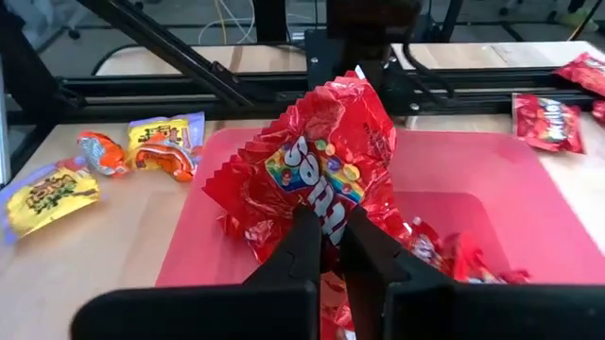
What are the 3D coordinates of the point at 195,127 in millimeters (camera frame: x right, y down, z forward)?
(-127, -47, 341)

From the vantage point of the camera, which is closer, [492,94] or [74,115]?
[74,115]

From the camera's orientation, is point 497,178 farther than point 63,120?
No

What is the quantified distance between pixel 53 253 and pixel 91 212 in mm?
42

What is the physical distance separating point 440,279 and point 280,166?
0.227ft

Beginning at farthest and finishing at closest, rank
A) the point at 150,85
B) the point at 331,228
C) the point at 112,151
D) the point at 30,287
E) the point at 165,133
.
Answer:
the point at 150,85, the point at 165,133, the point at 112,151, the point at 30,287, the point at 331,228

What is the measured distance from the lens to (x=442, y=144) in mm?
253

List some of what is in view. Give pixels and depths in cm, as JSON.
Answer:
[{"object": "shiny red wrapped candy packet", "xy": [312, 179], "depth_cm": 10.6}]

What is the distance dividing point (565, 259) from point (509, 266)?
0.155 ft

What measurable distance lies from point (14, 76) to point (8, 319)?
0.24m

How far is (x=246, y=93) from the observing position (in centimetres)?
34.0

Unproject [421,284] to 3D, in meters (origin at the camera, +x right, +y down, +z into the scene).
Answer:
(0.021, 0.022, 0.058)

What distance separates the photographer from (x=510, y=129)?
356 millimetres

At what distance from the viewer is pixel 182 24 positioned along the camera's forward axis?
2577 millimetres

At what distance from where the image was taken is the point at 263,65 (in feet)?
1.47

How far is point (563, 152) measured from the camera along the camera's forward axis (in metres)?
0.33

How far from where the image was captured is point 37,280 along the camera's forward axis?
23.2cm

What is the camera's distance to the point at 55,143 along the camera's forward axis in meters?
0.33
